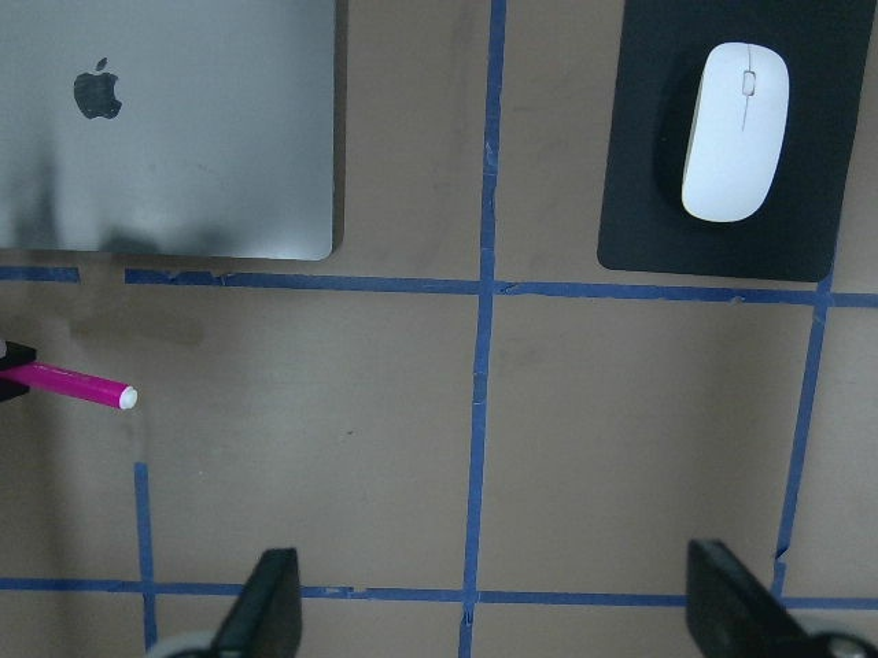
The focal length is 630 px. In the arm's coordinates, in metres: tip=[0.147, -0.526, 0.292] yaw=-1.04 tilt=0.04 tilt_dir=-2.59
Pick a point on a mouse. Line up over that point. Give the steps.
Mouse: pixel (742, 103)
Going straight down, the gripper lands at: (459, 356)
Offset right in the image ≈ 0.180 m
Offset up in the image ≈ 0.166 m
Image right, in the arm's axes = (cos(yaw), sin(yaw)) = (cos(-1.04), sin(-1.04)) = (0.506, -0.862)
Image up, in the arm's axes = (-sin(yaw), cos(yaw)) = (0.862, 0.506)
Move = offset right * image right + offset up * image up = 0.180 * (0.506, -0.862) + 0.166 * (0.862, 0.506) = (0.234, -0.071) m
New position = tip + move = (0.147, -0.526) + (0.234, -0.071) = (0.381, -0.597) m
Length of the move = sqrt(0.234^2 + (-0.071)^2) = 0.245 m
Lined up before moving (within 0.02 m)? 0.245 >= 0.02, so no
